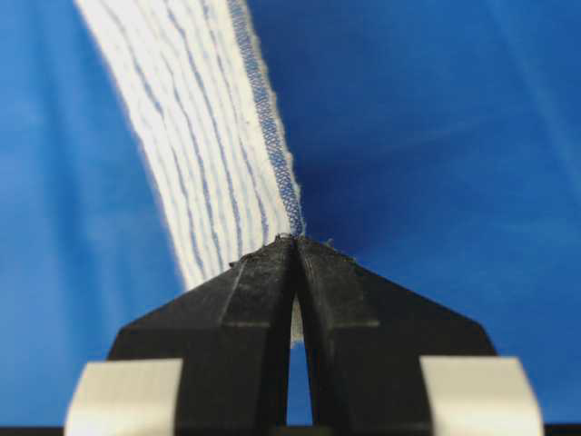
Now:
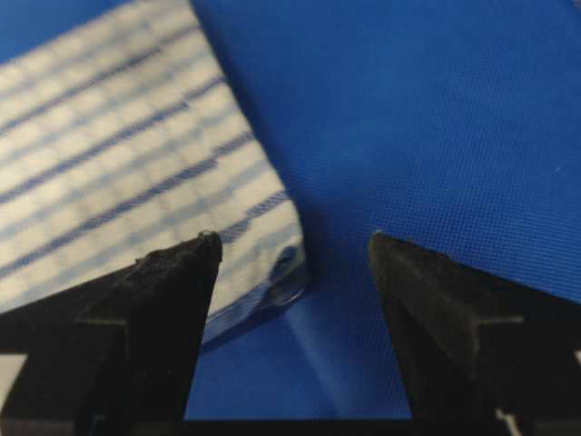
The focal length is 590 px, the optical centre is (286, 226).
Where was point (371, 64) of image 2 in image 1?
out of view
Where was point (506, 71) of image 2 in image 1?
out of view
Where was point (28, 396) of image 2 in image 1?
on the gripper
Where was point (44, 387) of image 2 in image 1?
on the gripper
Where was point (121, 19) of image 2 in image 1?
out of view
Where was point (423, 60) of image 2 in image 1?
out of view
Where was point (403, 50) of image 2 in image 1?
out of view
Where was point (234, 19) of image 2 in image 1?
out of view
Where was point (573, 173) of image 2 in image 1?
out of view
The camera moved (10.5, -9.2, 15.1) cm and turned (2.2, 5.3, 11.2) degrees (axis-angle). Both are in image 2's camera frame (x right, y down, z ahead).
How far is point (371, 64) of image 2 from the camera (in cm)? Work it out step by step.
Match in image 1: out of view, so can't triangulate
Depth ≈ 23.1 cm
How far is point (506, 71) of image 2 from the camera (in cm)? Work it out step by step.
Match in image 1: out of view, so can't triangulate
Depth ≈ 22.7 cm
